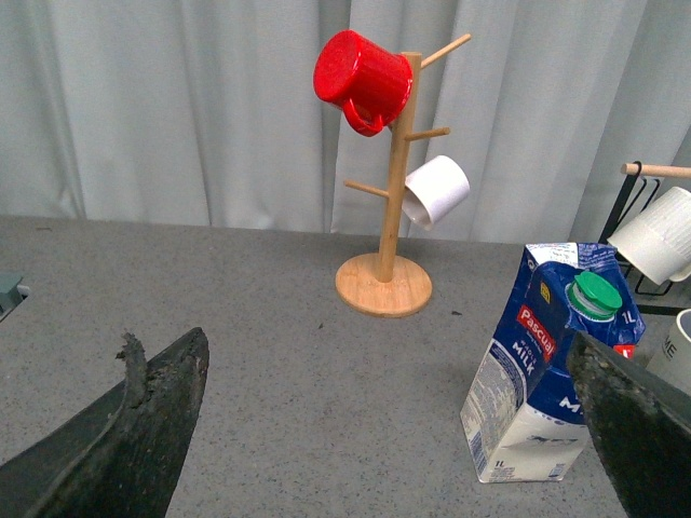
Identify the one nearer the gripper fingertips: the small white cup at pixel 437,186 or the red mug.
red mug
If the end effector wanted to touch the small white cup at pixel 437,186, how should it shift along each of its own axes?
right: 0.098 m, down: 0.102 m, forward: 0.397 m
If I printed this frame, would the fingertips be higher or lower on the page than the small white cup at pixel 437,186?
lower
